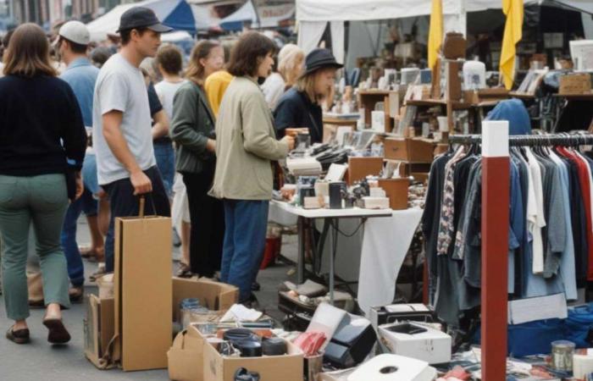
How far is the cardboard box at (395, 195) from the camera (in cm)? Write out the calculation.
Edges: (394, 178), (394, 210)
Real size ≈ 20.6 cm
Apparent size = 210 - 178 = 32 px
Focal length ≈ 2310 px
Distance = focal length * real size / apparent size = 2310 * 20.6 / 32 = 1487.1 cm
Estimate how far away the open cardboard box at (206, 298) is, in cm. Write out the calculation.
Edges: (172, 299), (237, 299)
Real size ≈ 39.0 cm
Apparent size = 237 - 172 = 65 px
Distance = focal length * real size / apparent size = 2310 * 39.0 / 65 = 1386.0 cm
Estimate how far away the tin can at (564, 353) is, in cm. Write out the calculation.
Edges: (563, 339), (563, 371)
Real size ≈ 16.8 cm
Apparent size = 371 - 339 = 32 px
Distance = focal length * real size / apparent size = 2310 * 16.8 / 32 = 1212.8 cm
